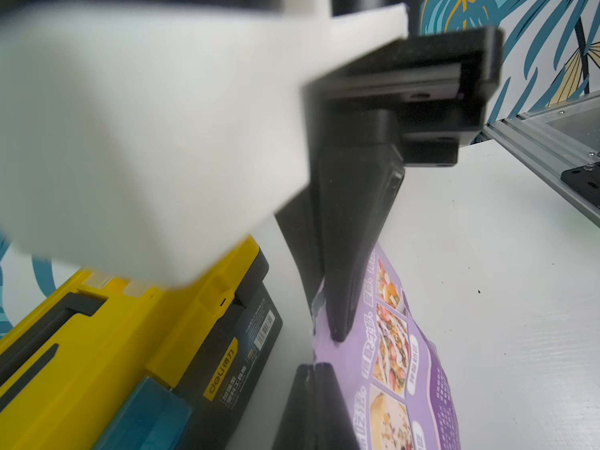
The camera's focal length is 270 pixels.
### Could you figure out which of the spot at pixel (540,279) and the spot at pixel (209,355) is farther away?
the spot at pixel (540,279)

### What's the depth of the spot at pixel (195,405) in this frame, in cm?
around 24.4 centimeters

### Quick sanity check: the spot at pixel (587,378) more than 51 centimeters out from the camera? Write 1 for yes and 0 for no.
0

